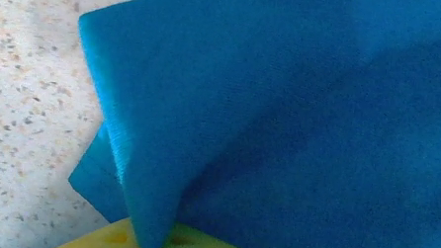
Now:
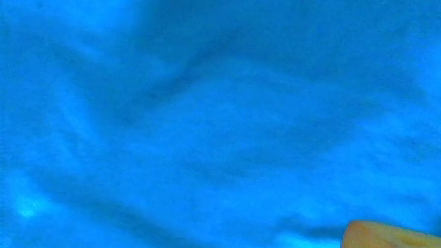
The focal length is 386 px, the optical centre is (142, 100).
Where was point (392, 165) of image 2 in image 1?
out of view
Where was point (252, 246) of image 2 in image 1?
out of view
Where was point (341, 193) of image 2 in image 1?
out of view
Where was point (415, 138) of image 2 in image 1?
out of view
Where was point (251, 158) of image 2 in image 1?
out of view
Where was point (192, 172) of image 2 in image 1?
out of view
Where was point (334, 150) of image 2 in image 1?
out of view
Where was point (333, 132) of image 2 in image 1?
out of view
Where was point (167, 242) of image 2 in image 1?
out of view
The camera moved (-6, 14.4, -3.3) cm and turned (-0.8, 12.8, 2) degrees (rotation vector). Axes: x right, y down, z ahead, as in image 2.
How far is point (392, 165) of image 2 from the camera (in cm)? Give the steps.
Same point in image 1: out of view, so can't triangulate
Depth ≈ 18.5 cm
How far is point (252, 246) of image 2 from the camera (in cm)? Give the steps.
Same point in image 1: out of view, so can't triangulate
Depth ≈ 19.3 cm
